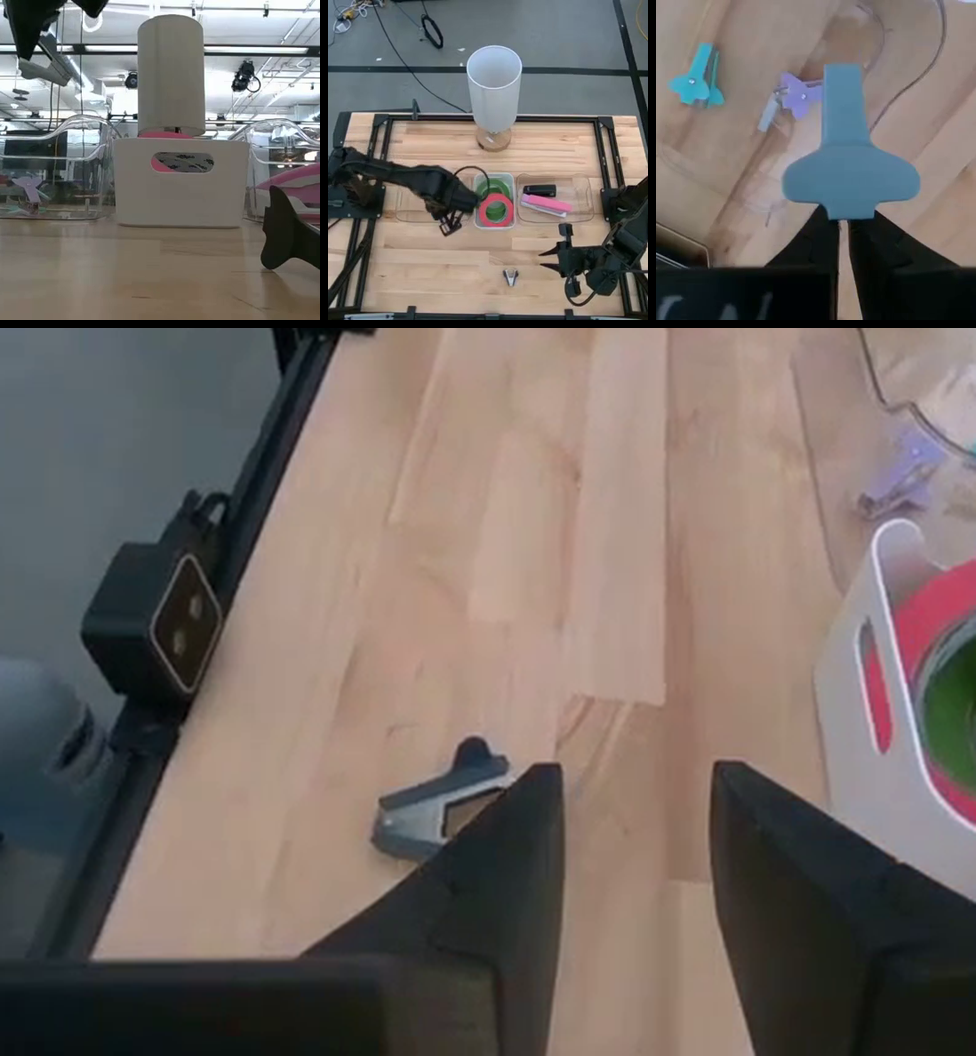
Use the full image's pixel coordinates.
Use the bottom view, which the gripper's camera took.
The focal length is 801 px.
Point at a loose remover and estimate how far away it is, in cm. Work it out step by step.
Position in the image: (433, 802)
Opposite edges: (383, 851), (489, 748)
Apparent size = √((489 − 383)² + (851 − 748)²) = 148 px
True size ≈ 5.4 cm
Distance = focal length × true size ÷ apparent size = 801 × 5.4 ÷ 148 = 29.2 cm
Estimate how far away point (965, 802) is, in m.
0.282
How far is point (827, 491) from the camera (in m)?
0.448
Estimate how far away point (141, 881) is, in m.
0.283
